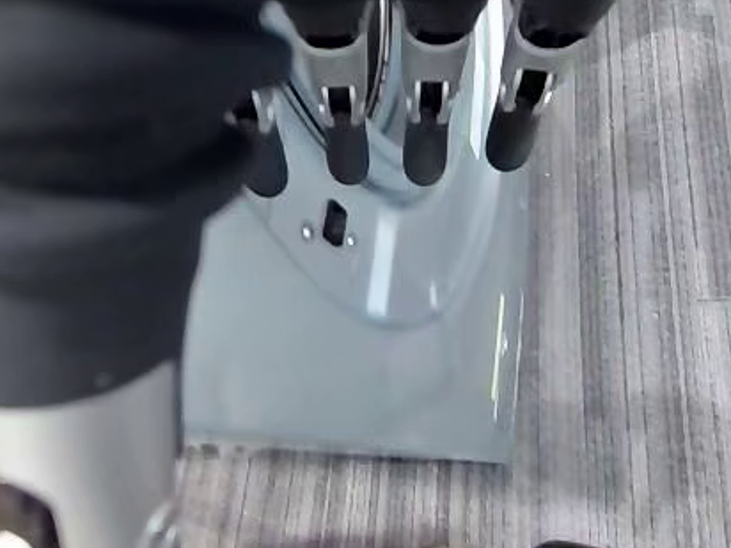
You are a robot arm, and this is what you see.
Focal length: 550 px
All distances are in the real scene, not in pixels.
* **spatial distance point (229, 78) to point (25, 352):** 3.8 cm
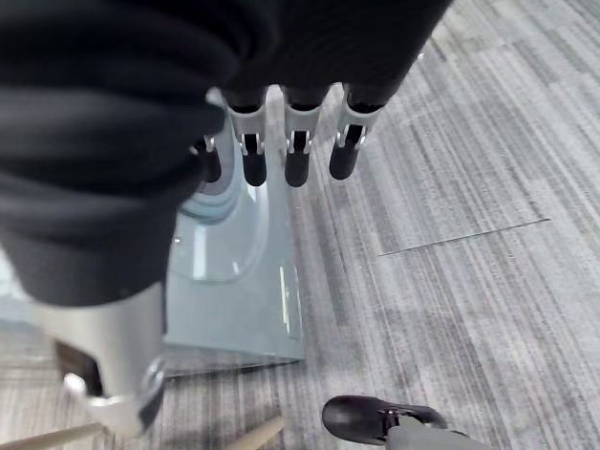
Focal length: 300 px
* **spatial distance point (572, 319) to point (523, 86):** 53.8 cm
